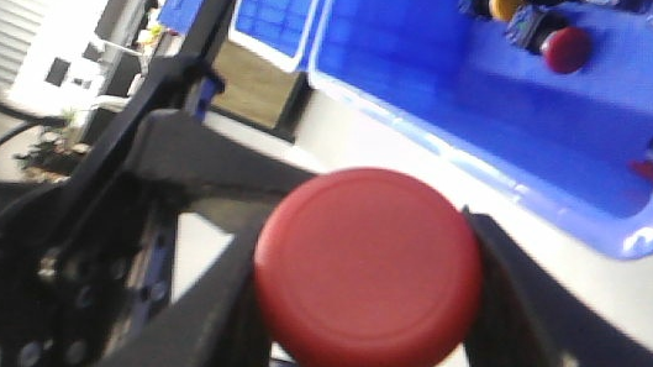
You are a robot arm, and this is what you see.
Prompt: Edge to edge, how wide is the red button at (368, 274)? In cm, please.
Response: 3.3 cm, roughly.

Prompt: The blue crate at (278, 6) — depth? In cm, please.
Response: About 97.3 cm.

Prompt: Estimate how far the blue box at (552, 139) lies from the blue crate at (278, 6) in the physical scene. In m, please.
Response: roughly 0.597 m

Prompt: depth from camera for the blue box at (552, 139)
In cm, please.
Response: I'd estimate 48.1 cm.

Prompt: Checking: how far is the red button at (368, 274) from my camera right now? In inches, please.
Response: The red button at (368, 274) sits about 3.5 in away.

